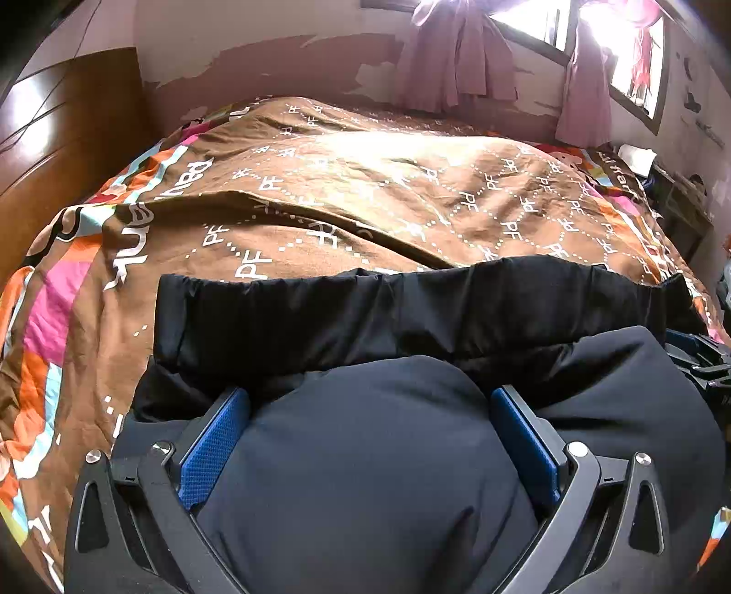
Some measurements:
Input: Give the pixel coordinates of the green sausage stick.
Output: No green sausage stick in view, so I can't say.
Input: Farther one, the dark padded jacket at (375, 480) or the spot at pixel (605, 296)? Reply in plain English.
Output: My answer is the spot at pixel (605, 296).
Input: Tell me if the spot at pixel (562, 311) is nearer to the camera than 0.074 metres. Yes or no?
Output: no
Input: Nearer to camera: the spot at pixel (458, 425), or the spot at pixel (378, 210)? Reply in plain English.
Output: That's the spot at pixel (458, 425).
